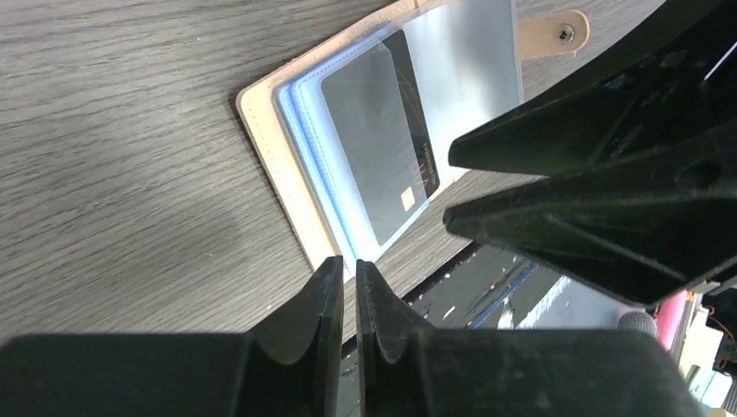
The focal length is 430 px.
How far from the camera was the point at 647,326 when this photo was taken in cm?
62.2

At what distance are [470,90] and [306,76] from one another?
0.12 metres

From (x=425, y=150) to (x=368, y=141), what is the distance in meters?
0.04

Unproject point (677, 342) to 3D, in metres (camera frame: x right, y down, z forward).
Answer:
(0.830, 0.361, 1.164)

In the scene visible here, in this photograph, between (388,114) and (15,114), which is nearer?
(15,114)

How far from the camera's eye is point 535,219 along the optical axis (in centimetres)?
14.9

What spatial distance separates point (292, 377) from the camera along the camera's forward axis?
0.160ft

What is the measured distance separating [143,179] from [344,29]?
100 mm

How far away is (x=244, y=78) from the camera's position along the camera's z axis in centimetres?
15.1

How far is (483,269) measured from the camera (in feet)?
1.03

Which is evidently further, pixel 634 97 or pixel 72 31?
pixel 634 97

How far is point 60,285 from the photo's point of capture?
124 millimetres

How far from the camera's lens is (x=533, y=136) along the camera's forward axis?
17.5cm

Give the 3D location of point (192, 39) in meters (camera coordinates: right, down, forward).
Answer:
(-0.057, -0.054, 0.136)

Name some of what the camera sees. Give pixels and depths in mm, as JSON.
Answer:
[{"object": "dark card", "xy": [417, 112], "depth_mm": 210}, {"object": "silvery grey card", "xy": [376, 142], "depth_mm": 192}]

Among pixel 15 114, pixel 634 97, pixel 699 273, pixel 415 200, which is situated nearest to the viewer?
pixel 15 114

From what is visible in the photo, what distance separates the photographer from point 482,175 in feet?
0.94

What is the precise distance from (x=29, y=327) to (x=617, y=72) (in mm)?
204
